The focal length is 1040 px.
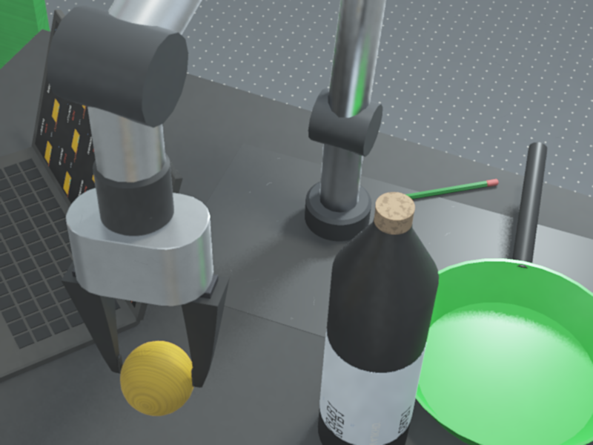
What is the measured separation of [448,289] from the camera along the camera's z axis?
1.107 metres

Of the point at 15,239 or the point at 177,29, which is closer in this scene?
the point at 177,29

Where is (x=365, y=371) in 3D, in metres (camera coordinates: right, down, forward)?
(0.058, 0.125, 0.873)

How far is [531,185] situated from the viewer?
3.838 feet

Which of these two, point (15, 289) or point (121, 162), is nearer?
point (121, 162)

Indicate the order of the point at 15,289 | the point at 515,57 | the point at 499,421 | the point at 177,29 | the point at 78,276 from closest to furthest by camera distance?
the point at 177,29, the point at 78,276, the point at 499,421, the point at 15,289, the point at 515,57

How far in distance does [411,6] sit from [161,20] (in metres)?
2.248

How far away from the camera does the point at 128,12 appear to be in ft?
1.992

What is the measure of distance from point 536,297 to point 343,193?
23.8 cm

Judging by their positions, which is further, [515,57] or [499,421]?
[515,57]

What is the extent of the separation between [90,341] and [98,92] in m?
0.519

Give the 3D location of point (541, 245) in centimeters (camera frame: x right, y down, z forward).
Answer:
(28.2, 2.6, 119.3)

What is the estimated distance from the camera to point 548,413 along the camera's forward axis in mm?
1029

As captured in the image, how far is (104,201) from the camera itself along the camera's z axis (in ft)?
2.167

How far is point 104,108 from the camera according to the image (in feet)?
1.995

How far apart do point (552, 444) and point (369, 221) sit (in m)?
0.340

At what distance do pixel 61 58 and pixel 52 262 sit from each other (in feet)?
1.870

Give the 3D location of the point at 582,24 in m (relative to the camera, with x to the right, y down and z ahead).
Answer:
(0.760, -0.524, 2.746)

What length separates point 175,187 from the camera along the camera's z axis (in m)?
0.982

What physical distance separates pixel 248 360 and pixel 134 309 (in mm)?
132

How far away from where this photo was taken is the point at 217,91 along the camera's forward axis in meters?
1.366

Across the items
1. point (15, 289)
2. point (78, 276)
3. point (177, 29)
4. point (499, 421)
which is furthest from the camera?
point (15, 289)

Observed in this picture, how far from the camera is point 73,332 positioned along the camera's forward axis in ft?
3.507
